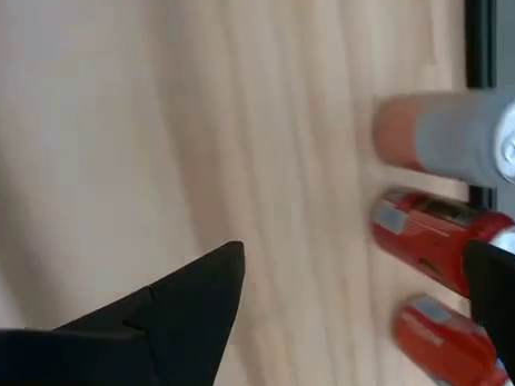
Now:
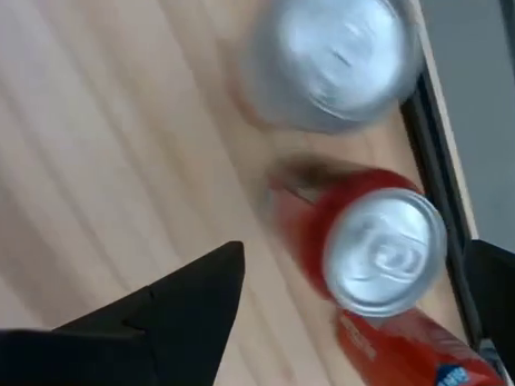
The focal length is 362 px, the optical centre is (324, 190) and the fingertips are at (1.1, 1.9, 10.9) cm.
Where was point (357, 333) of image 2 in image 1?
[418, 325]
